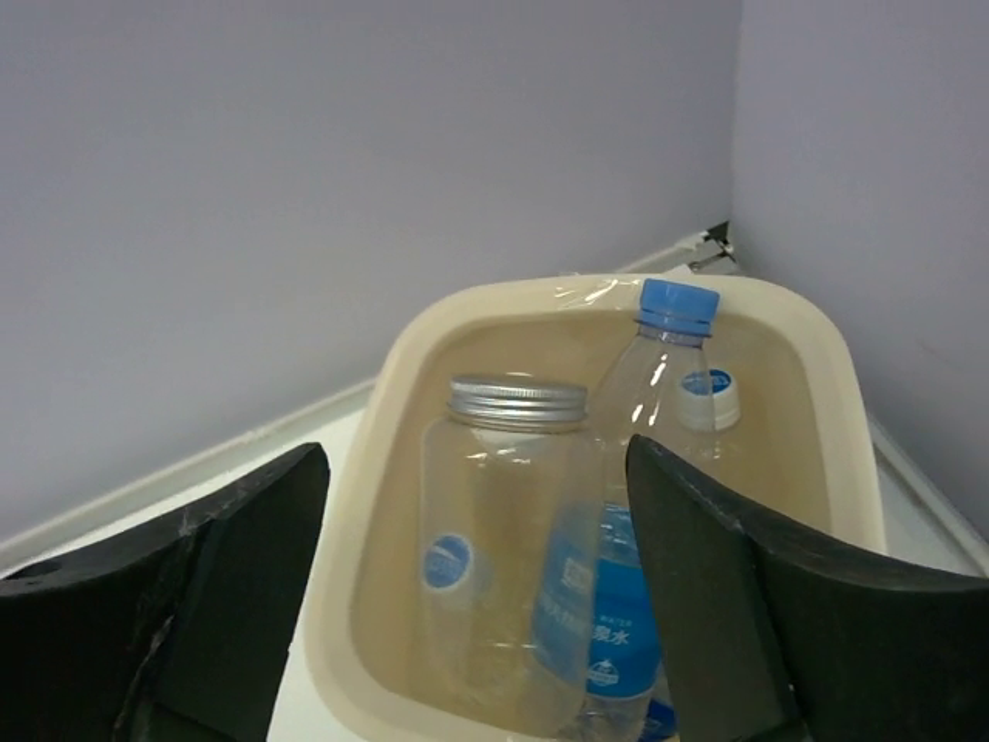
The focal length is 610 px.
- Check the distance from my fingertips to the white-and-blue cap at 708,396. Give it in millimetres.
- 153mm
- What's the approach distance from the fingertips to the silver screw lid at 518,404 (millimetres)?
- 92mm
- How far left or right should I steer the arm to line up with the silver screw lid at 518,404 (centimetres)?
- Right by 1.5cm
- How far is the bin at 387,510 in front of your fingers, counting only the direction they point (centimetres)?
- 4.6cm
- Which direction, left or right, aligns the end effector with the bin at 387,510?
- Left
